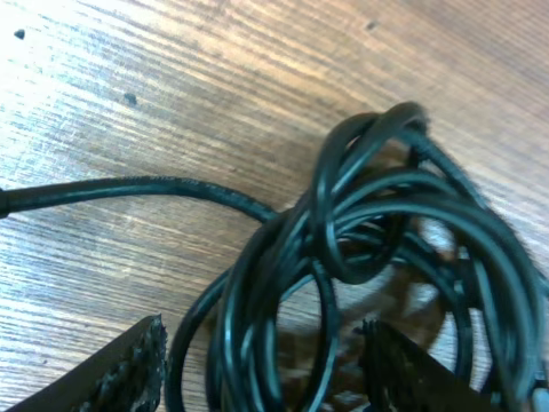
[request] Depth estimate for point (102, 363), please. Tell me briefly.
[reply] The distance between the lens and point (102, 363) is 6.7 cm.
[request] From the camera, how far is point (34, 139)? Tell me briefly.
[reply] The camera is separated from point (34, 139) by 10.7 cm.
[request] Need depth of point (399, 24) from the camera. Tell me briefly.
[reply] Relative to the camera, point (399, 24) sits at a depth of 13.0 cm.
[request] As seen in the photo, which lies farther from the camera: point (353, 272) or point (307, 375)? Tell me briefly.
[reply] Of point (353, 272) and point (307, 375), the more distant from the viewpoint is point (307, 375).
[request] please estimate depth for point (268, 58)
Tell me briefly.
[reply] The estimated depth of point (268, 58) from the camera is 12.0 cm.
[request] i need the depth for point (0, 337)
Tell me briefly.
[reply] Seen from the camera, point (0, 337) lies at a depth of 11.1 cm.
